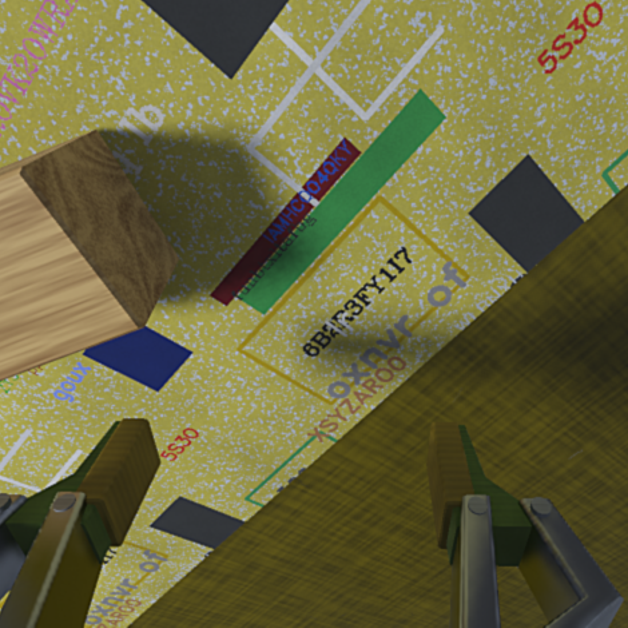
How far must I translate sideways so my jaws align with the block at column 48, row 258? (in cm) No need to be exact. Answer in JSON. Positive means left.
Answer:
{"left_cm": 6}
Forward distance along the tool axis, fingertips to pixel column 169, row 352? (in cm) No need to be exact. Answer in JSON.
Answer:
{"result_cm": 5}
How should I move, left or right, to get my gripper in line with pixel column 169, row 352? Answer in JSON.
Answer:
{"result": "left"}
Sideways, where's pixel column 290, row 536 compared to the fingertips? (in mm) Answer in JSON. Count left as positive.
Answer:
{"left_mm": 22}
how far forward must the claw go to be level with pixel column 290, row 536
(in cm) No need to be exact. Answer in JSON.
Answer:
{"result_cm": 6}
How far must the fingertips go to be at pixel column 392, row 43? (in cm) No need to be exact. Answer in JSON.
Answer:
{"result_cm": 12}
